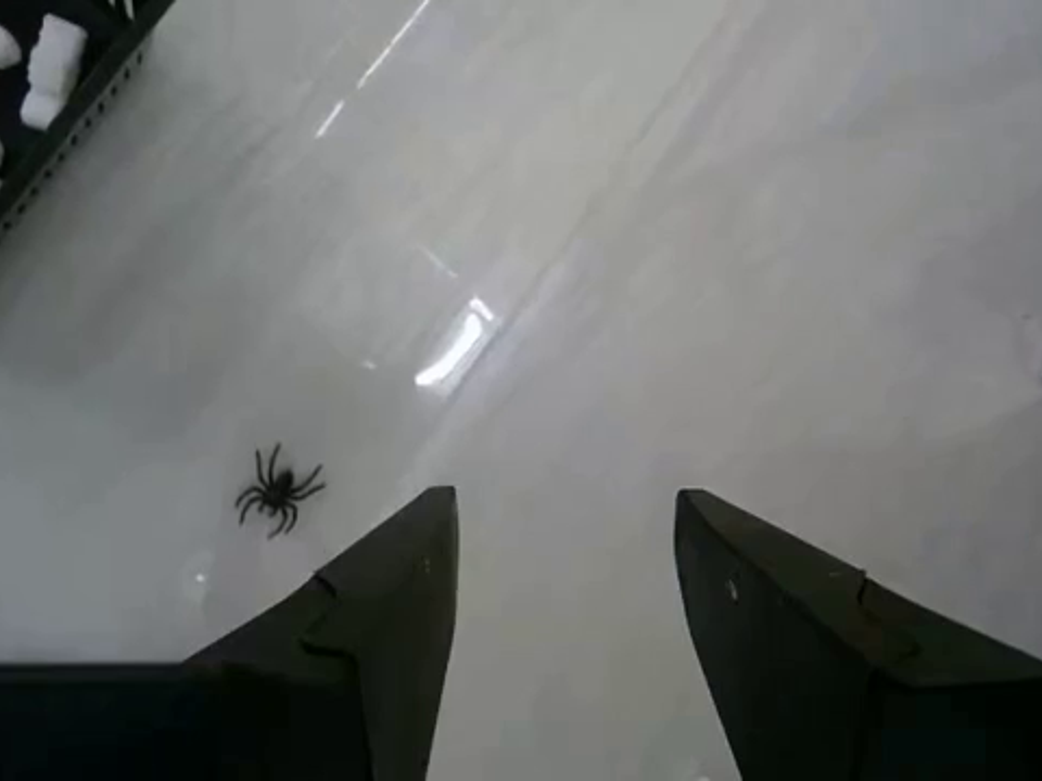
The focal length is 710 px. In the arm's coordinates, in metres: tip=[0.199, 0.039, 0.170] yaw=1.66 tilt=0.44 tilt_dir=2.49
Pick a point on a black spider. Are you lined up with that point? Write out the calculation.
Black spider: at (276, 489)
Spot straight below the gripper: (397, 432)
Gap right in the picture ≈ -0.047 m
Gap up in the picture ≈ -0.021 m
Picture right, in the arm's axes = (cos(yaw), sin(yaw)) = (cos(1.66), sin(1.66)) = (-0.089, 0.996)
Picture up, in the arm's axes = (-sin(yaw), cos(yaw)) = (-0.996, -0.089)
Move = gap right × picture right + gap up × picture up = -0.047 × (-0.089, 0.996) + (-0.021) × (-0.996, -0.089) = (0.025, -0.045) m
New position = tip + move = (0.199, 0.039) + (0.025, -0.045) = (0.224, -0.006) m
Length of the move = √(0.025² + (-0.045)²) = 0.051 m
Lined up (within 0.02 m)? 0.051 ≥ 0.02, so no
